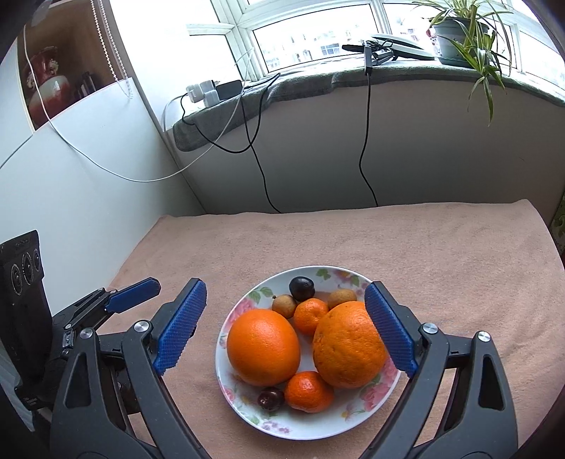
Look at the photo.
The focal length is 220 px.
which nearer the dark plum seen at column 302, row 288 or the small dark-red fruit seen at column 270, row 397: The small dark-red fruit.
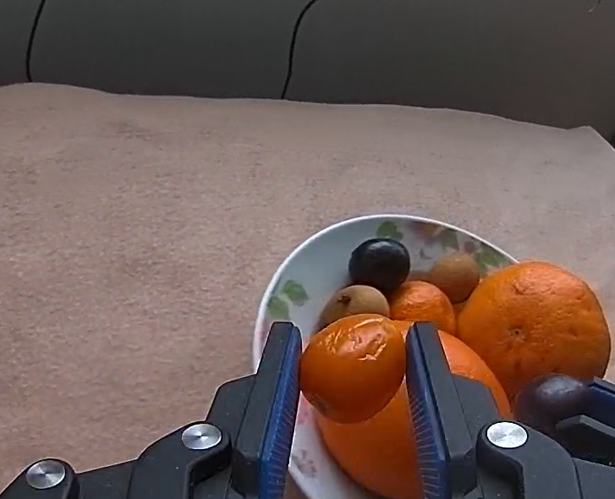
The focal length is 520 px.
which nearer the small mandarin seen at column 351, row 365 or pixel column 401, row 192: The small mandarin seen at column 351, row 365.
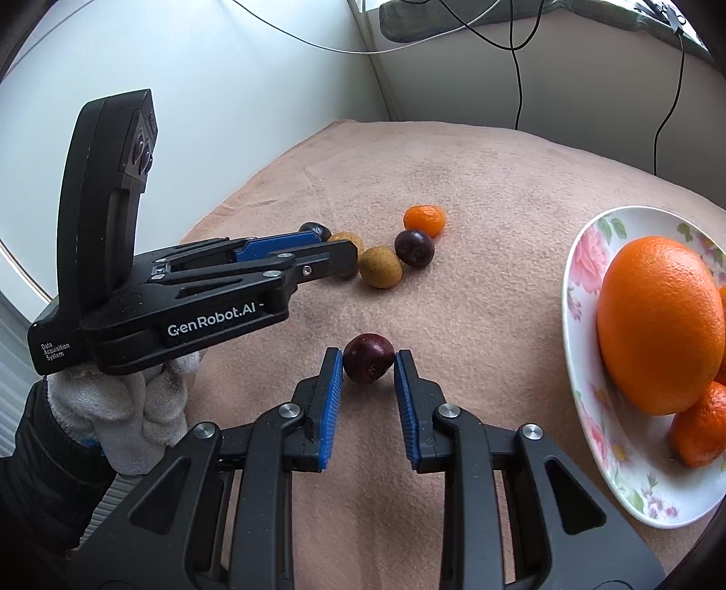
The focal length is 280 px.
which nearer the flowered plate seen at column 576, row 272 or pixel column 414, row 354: The flowered plate seen at column 576, row 272.
